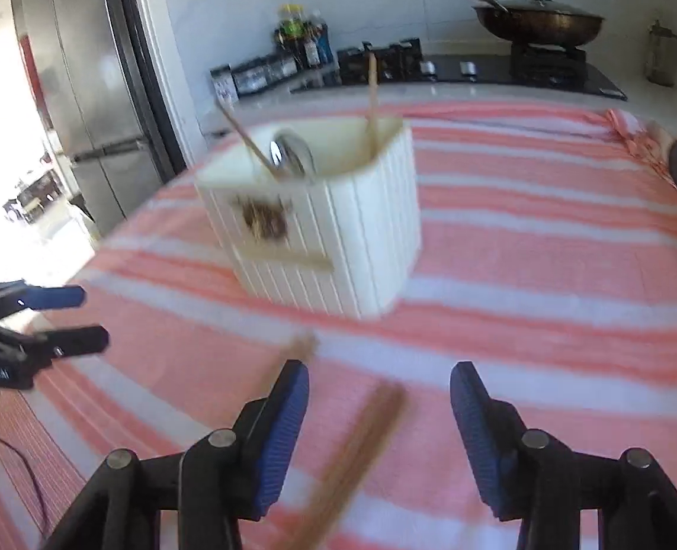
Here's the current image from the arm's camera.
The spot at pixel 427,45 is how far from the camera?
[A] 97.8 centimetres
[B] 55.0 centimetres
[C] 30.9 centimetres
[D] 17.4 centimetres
[A]
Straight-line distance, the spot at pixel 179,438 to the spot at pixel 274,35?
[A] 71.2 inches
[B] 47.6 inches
[B]
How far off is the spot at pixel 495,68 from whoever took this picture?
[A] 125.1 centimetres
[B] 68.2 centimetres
[B]
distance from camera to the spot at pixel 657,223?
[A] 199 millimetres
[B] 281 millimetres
[B]
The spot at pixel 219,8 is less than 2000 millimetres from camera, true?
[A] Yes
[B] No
[A]
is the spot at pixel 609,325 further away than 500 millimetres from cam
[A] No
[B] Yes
[A]
